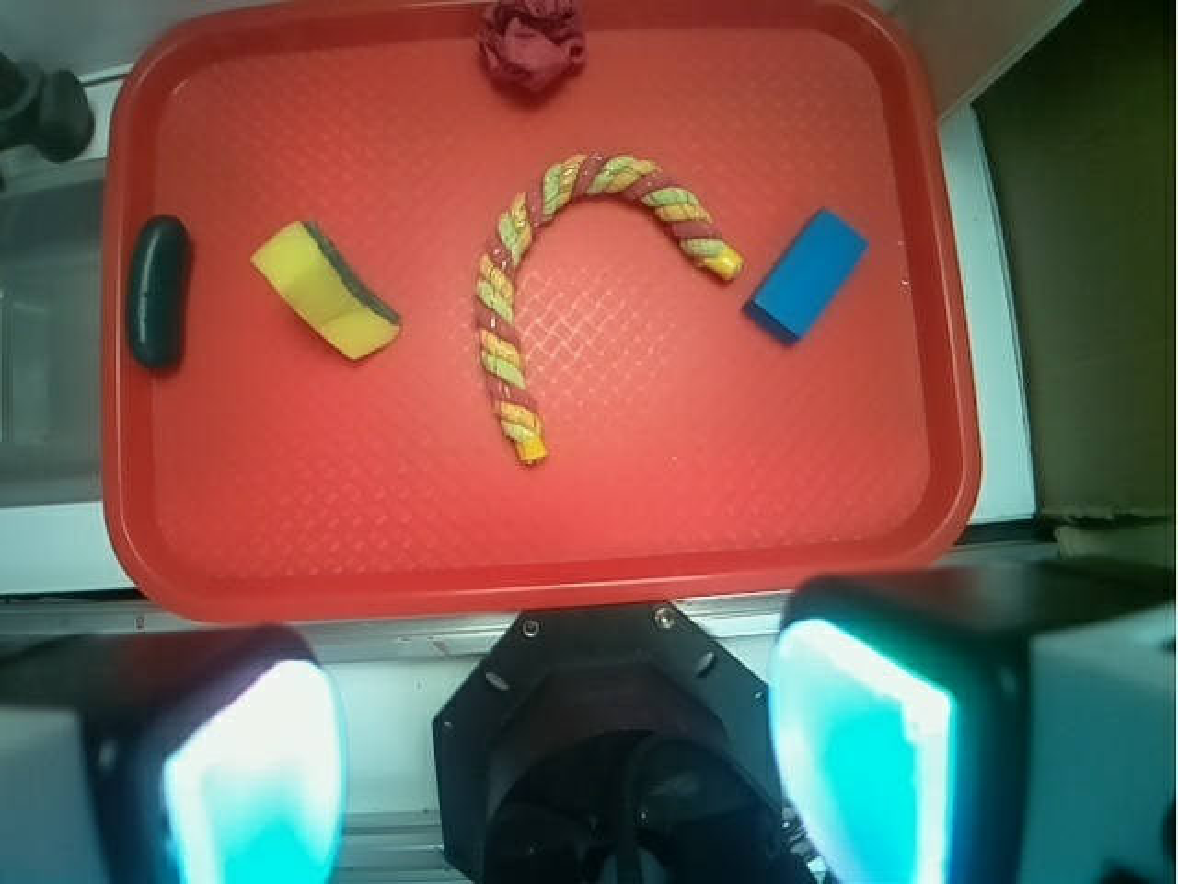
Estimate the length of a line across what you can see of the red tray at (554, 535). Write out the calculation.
True size ~ 40.3 cm
Opposite edges: (103, 320), (958, 278)
Size in the image = sqrt((958 - 103)**2 + (320 - 278)**2) = 856 px
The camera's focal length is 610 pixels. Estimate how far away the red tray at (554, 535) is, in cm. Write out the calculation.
Depth = focal length * true size / size in the image = 610 * 40.3 / 856 = 28.7 cm
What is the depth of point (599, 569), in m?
0.274
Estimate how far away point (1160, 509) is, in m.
0.223
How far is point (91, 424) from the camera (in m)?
0.289
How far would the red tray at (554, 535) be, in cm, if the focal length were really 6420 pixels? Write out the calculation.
Depth = focal length * true size / size in the image = 6420 * 40.3 / 856 = 302.2 cm
